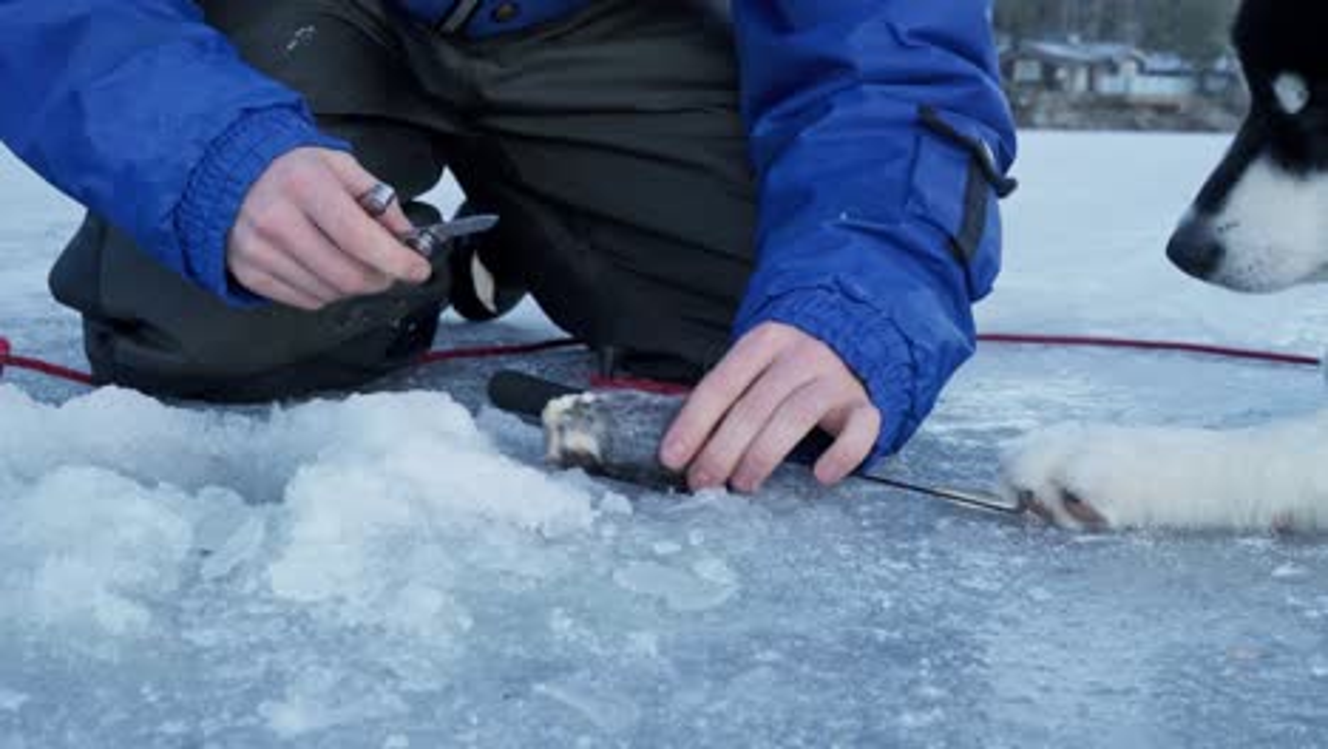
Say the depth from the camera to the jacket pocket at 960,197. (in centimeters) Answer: It's roughly 139.6 cm from the lens.
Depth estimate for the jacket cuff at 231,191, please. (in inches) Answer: It's about 50.2 in away.
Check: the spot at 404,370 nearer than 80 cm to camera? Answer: No
